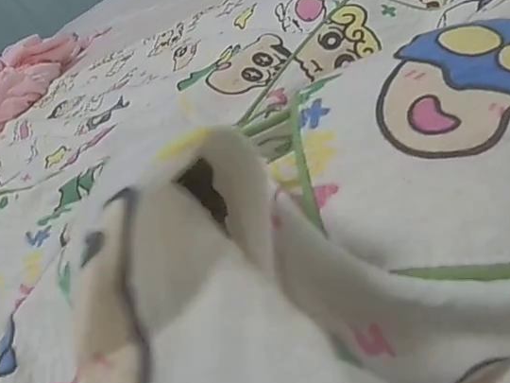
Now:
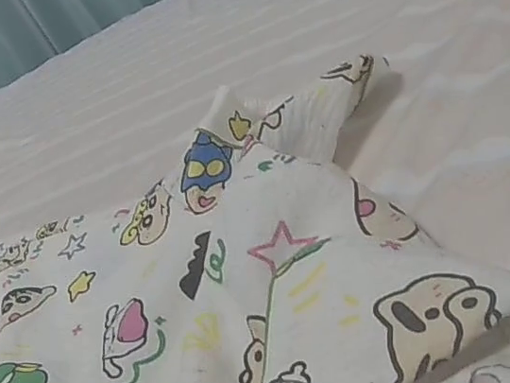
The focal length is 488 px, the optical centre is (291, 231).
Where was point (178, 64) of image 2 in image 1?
out of view
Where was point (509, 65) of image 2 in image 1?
out of view
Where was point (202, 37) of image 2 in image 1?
out of view
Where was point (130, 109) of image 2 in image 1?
out of view
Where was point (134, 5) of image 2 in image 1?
out of view
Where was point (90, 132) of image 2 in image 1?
out of view
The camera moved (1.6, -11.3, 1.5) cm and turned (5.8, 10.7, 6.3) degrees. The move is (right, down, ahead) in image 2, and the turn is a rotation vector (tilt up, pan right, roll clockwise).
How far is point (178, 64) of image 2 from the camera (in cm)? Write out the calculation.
Same point in image 1: out of view, so can't triangulate
Estimated depth ≈ 60.7 cm
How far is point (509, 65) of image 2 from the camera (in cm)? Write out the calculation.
Same point in image 1: out of view, so can't triangulate
Estimated depth ≈ 28.1 cm
